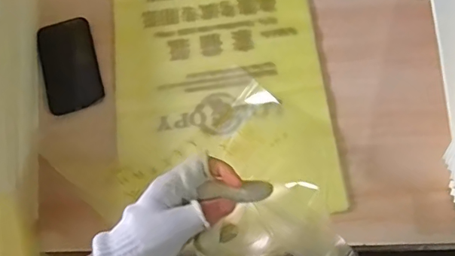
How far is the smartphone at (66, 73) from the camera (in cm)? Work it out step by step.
Opposite edges: (59, 22), (79, 111)
True size parallel to the image plane ≈ 13.3 cm
Apparent size = √((79 − 59)² + (111 − 22)²) = 91 px
Focal length ≈ 460 px
Depth = focal length × true size / apparent size = 460 × 13.3 / 91 = 67.2 cm
